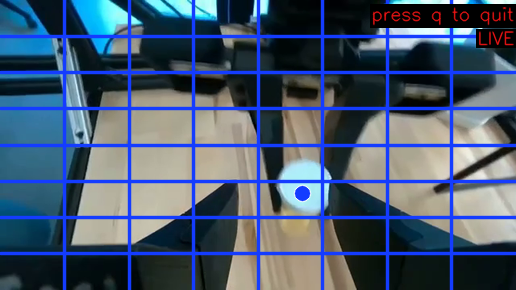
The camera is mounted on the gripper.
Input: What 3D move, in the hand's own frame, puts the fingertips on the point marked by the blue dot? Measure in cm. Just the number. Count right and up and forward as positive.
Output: (1.0, -1.5, 2.1)
